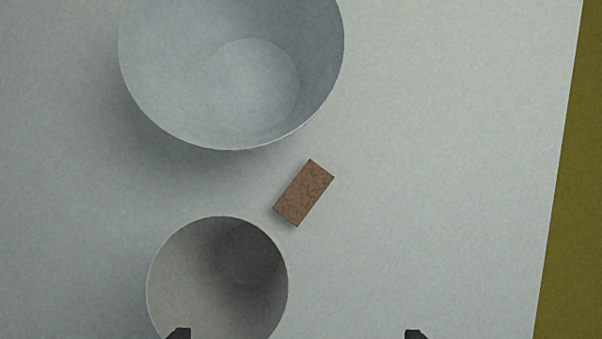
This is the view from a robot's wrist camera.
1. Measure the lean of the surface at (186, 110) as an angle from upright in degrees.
About 26°.
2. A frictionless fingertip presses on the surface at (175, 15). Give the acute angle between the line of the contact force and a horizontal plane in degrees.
About 21°.
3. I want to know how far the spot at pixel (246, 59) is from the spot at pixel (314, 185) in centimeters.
About 15 centimetres.
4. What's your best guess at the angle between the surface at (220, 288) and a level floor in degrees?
About 85°.
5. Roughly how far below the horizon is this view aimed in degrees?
About 83°.
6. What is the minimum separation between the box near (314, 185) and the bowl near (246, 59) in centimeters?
About 4 centimetres.
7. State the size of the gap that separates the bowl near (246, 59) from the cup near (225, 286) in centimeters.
About 5 centimetres.
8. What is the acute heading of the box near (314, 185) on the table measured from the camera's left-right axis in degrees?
About 53°.
